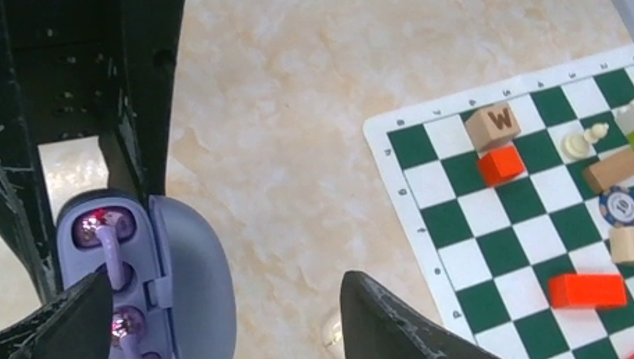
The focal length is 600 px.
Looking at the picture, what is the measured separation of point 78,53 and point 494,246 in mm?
419

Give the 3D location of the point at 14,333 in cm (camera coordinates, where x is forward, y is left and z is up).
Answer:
(9.5, 5.1, -2.6)

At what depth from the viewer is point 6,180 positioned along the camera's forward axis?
0.164 meters

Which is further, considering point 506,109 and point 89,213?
point 506,109

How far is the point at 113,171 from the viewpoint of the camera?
0.209 m

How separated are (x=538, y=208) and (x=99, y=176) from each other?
0.381m

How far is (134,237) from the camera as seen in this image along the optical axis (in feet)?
0.538

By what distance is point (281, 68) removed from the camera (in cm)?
55.1

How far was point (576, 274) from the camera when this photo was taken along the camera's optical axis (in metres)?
0.512

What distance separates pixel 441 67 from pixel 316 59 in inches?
4.71

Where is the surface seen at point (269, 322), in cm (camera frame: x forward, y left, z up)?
(47.0, 3.8, -11.2)

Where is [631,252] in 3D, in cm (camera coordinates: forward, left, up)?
(54.0, -26.4, -6.2)

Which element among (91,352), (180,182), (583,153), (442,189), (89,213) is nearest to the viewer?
(91,352)

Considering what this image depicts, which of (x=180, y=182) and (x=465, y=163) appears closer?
(x=180, y=182)

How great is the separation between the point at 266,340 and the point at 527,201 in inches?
10.34

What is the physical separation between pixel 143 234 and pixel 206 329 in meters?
0.032

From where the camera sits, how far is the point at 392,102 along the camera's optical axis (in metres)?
0.563

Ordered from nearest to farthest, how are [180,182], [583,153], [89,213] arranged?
[89,213]
[180,182]
[583,153]

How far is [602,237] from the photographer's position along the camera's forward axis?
55.7 cm

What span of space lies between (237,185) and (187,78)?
0.109m

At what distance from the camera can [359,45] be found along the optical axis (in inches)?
22.70

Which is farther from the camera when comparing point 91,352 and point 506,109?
point 506,109

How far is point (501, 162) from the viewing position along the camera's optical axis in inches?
21.01
